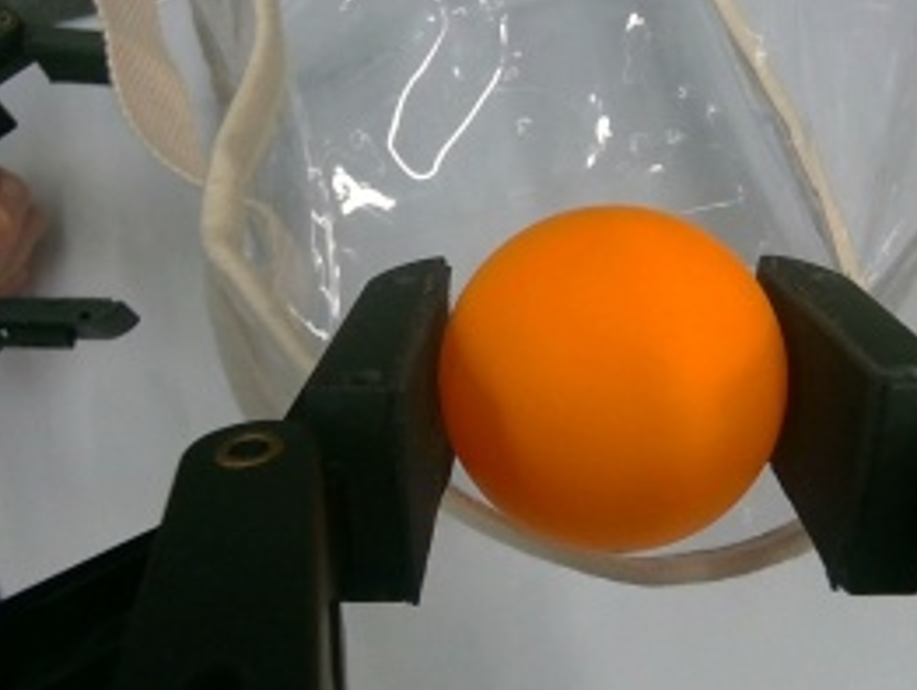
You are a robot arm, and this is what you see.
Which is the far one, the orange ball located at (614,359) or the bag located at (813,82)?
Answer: bag
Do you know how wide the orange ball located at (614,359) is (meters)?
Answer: 0.042
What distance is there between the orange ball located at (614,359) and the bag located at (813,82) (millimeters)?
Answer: 304
